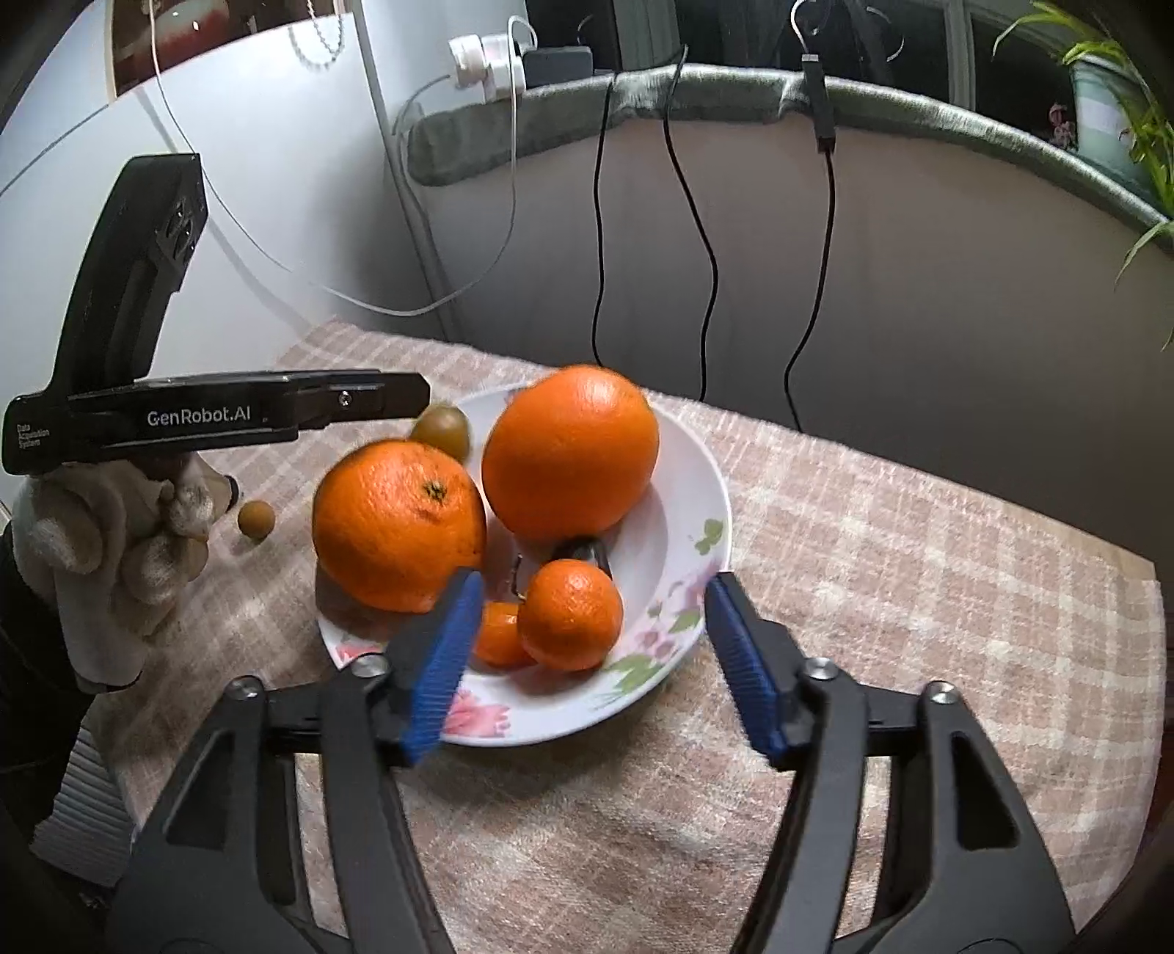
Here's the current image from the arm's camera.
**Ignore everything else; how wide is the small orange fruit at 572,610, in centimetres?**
Just about 3.1 centimetres.

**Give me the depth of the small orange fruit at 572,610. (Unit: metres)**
About 0.130 metres from the camera.

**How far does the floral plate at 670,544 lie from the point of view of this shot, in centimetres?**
Maybe 17.4 centimetres.

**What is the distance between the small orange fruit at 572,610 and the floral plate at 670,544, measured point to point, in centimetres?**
It comes to 5.8 centimetres.

